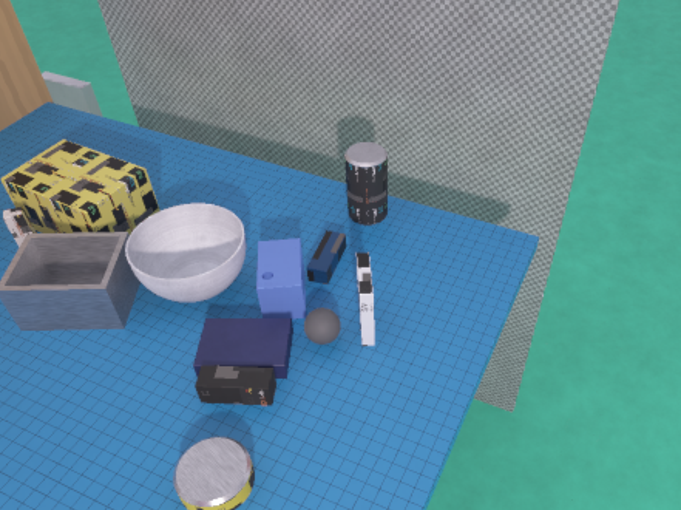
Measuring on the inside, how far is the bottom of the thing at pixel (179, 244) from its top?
0.081 m
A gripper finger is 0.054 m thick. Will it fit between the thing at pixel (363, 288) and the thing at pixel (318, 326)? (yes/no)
No
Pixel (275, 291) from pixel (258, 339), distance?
0.069 m
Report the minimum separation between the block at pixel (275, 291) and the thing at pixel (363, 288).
0.076 m
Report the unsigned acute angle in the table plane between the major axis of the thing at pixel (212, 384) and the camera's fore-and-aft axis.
81 deg
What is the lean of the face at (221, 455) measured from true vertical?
90 deg
